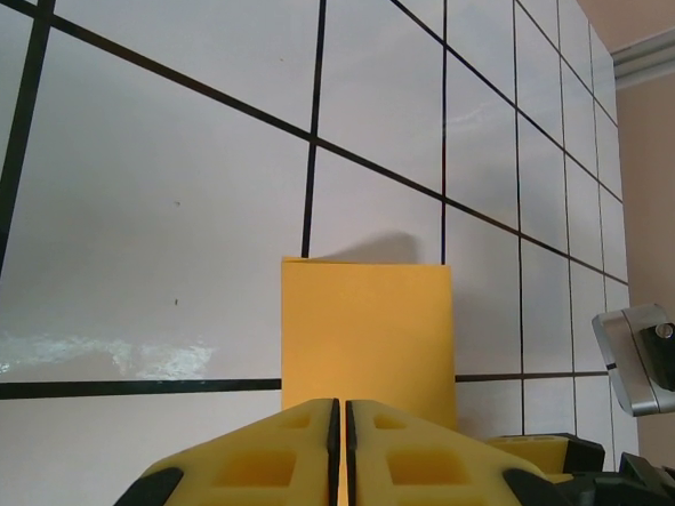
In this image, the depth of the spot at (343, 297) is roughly 0.188 m.
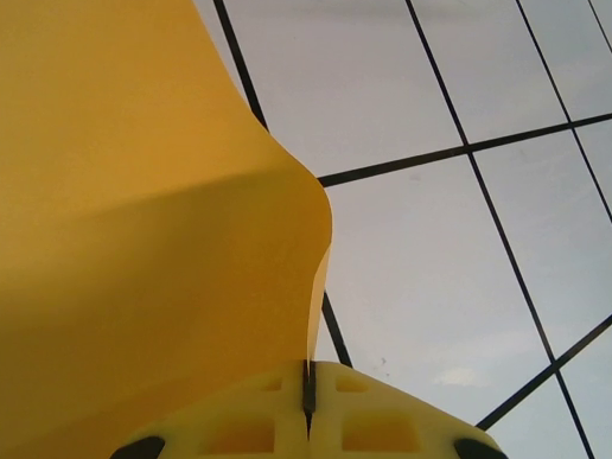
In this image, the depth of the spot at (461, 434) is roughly 0.065 m.
